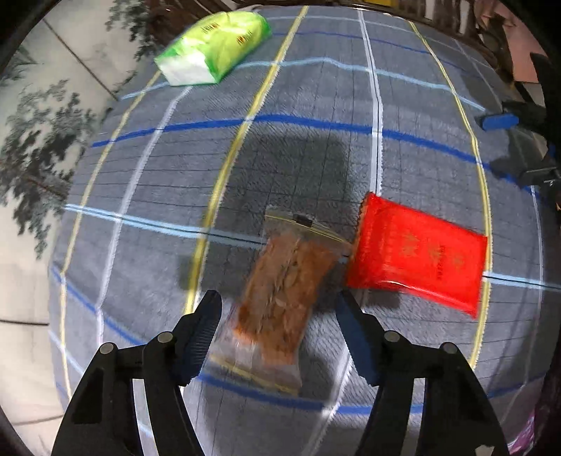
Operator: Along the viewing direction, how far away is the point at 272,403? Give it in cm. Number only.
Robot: 11.3
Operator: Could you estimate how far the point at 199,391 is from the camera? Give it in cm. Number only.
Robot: 12.2
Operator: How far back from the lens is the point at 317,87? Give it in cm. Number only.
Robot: 16.7
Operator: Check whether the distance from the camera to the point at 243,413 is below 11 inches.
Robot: Yes.
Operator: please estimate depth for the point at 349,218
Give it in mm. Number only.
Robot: 134
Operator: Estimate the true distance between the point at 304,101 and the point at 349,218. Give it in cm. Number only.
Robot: 11.6
